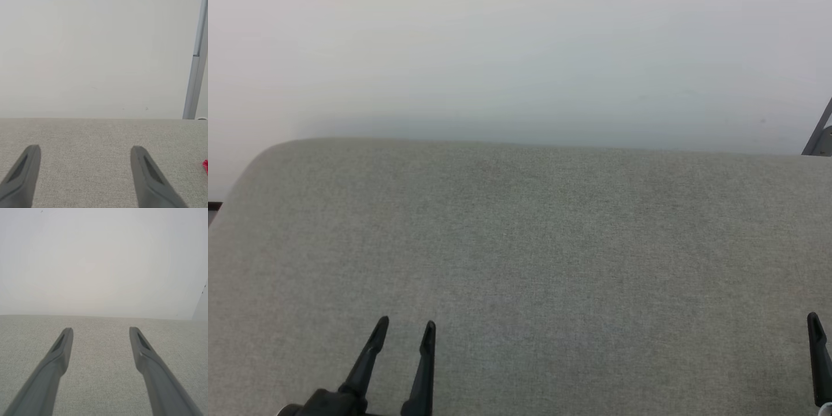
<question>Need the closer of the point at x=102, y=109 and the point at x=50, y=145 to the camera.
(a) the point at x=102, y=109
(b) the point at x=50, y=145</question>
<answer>b</answer>
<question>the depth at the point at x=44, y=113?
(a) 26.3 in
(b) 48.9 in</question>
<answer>a</answer>
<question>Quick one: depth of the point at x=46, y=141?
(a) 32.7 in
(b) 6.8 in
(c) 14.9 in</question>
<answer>c</answer>
